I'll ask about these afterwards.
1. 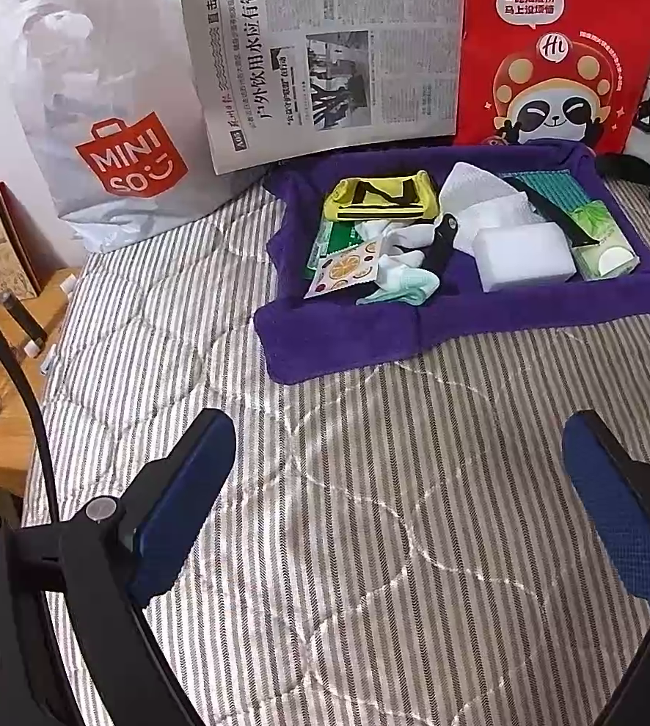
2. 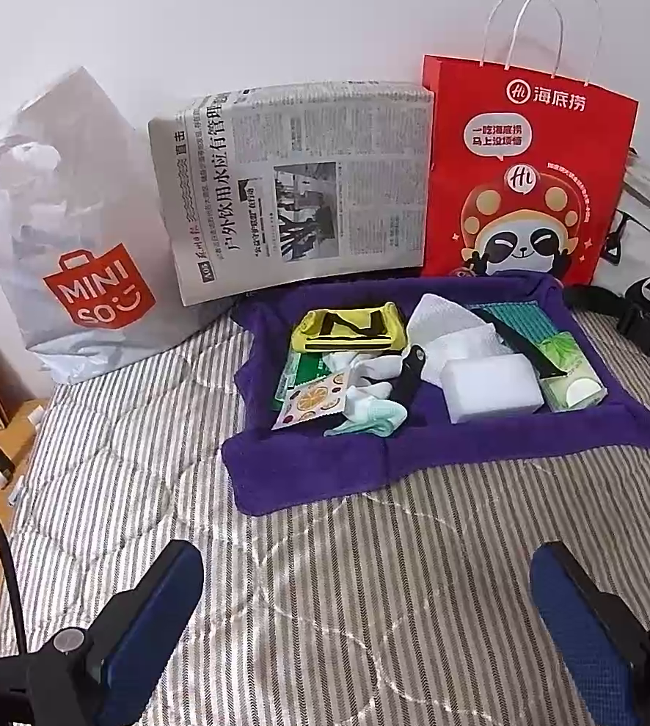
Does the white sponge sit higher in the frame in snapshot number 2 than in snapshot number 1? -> no
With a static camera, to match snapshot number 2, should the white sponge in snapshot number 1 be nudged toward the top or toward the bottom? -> toward the bottom
